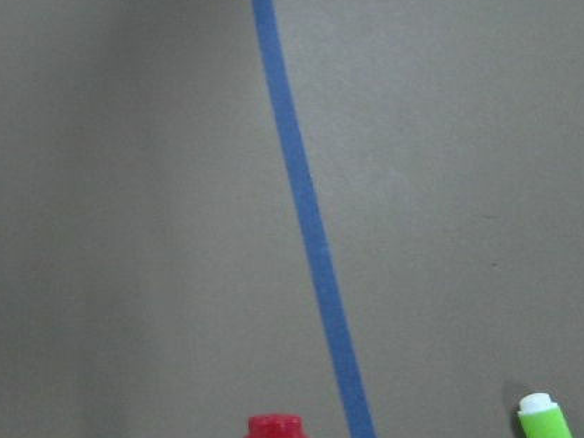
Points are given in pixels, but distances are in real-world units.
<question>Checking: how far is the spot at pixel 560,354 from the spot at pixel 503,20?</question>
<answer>Approximately 14.9 cm.</answer>
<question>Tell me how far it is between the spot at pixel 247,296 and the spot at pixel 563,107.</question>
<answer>Close to 15.9 cm.</answer>
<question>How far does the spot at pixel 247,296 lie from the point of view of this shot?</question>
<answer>Roughly 25.5 cm.</answer>
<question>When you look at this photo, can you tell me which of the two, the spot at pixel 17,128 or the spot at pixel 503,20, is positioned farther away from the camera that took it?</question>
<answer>The spot at pixel 503,20 is deeper.</answer>
